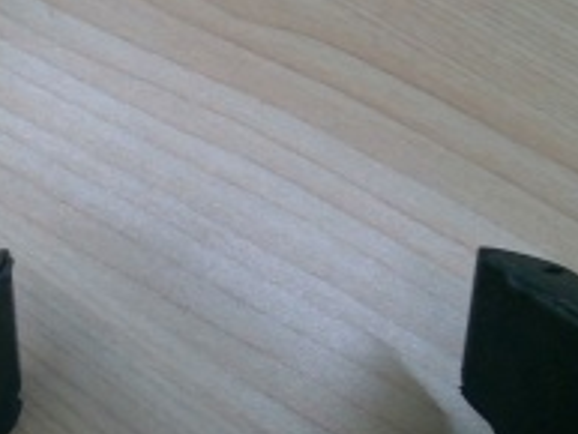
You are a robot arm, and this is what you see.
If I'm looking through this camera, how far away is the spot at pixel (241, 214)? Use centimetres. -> 12.1 centimetres.
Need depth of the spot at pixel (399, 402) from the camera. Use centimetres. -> The camera is 11.1 centimetres from the spot at pixel (399, 402).
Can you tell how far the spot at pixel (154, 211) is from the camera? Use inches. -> Roughly 4.6 inches.
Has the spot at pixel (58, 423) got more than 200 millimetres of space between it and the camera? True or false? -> false
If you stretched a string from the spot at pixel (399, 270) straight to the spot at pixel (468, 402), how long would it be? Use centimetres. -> Around 2.6 centimetres, point to point.
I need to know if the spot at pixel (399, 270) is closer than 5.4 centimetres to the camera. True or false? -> false
